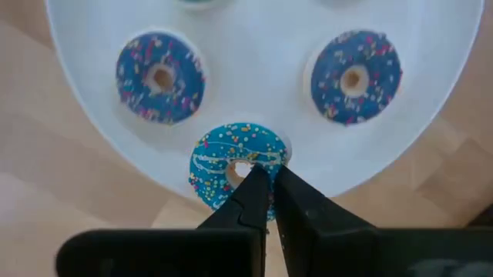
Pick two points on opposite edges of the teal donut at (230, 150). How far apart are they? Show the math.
Physical span ≈ 4.4 cm
Edge pixels: (189, 181), (279, 138)
Span in the image = √((279 − 189)² + (181 − 138)²) = 100 px
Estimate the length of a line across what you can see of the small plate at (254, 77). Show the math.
Physical span ≈ 18.6 cm
Edge pixels: (81, 105), (443, 105)
Span in the image = 443 − 81 = 362 px
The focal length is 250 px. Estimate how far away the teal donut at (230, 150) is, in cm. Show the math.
Distance = focal length × physical span ÷ span in the image = 250 × 4.4 ÷ 100 = 11.0 cm
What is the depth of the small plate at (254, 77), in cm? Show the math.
Distance = focal length × physical span ÷ span in the image = 250 × 18.6 ÷ 362 = 12.8 cm
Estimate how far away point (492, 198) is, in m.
0.172
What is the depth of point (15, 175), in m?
0.168
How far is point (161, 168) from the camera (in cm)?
14.0
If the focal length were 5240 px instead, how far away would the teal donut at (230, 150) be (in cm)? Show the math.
Distance = focal length × physical span ÷ span in the image = 5240 × 4.4 ÷ 100 = 230.6 cm
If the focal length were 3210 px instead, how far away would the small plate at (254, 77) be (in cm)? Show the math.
Distance = focal length × physical span ÷ span in the image = 3210 × 18.6 ÷ 362 = 164.9 cm
